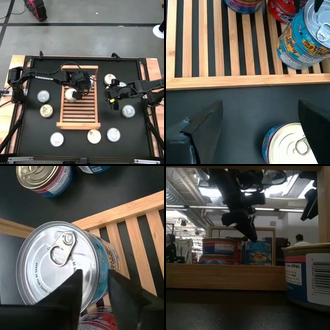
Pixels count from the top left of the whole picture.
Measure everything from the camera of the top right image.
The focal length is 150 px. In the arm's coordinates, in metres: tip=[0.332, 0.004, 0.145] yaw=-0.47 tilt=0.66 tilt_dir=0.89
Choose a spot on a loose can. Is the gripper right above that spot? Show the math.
Loose can: pixel (291, 146)
Spot straight below the gripper: (236, 117)
Offset right in the picture ≈ 0.079 m
Offset up in the picture ≈ -0.043 m
Picture right, in the arm's axes = (cos(yaw), sin(yaw)) = (cos(-0.47), sin(-0.47)) = (0.892, -0.453)
Picture up, in the arm's axes = (-sin(yaw), cos(yaw)) = (0.453, 0.892)
Move = offset right × picture right + offset up × picture up = 0.079 × (0.892, -0.453) + (-0.043) × (0.453, 0.892) = (0.051, -0.074) m
Target = tip + move = (0.332, 0.004) + (0.051, -0.074) = (0.383, -0.070) m
Length of the move = √(0.051² + (-0.074)²) = 0.090 m
Lined up (within 0.02 m)? 0.090 ≥ 0.02, so no
